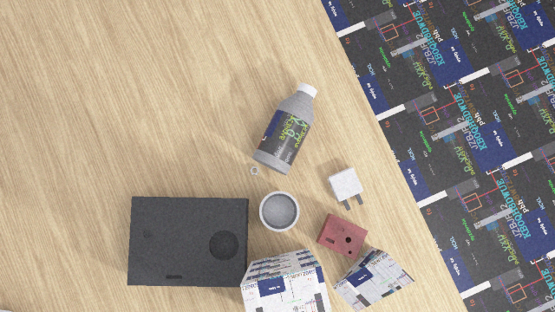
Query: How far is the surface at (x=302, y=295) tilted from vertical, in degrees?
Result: 90
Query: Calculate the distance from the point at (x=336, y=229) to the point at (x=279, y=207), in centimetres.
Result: 9.7
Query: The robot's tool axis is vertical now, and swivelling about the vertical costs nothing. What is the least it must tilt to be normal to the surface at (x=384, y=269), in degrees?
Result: 47
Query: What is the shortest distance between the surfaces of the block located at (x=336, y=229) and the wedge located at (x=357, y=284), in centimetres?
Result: 1.0
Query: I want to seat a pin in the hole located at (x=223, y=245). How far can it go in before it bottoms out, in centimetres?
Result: 1.4
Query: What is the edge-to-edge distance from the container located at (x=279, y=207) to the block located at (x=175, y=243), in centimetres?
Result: 2.0
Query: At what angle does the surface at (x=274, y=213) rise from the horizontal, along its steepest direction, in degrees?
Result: 0
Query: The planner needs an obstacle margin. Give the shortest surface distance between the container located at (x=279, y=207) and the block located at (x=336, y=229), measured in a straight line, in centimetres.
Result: 4.4
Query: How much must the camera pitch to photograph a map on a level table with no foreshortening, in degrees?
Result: 7
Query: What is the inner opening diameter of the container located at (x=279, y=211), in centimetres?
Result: 5.0
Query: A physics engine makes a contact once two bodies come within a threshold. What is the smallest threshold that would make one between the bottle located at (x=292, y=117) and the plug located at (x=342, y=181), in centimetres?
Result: 6.1
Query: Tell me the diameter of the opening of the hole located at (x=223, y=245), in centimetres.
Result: 4.3
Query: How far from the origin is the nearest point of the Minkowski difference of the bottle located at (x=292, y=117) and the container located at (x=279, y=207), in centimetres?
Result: 2.8
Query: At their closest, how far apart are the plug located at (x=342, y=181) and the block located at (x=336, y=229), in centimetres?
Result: 1.6
